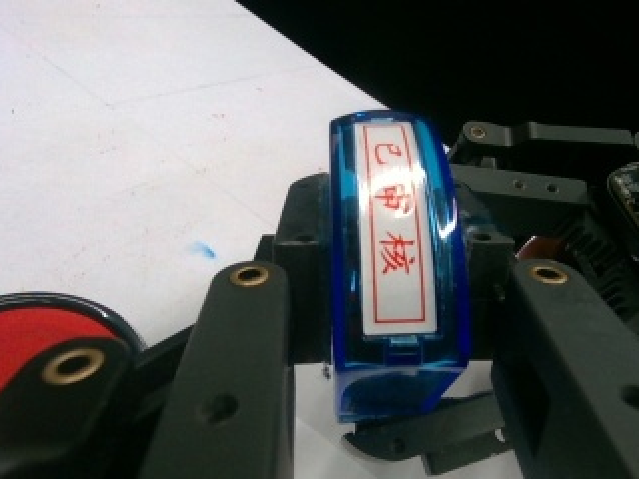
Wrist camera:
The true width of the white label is 12 millimetres.
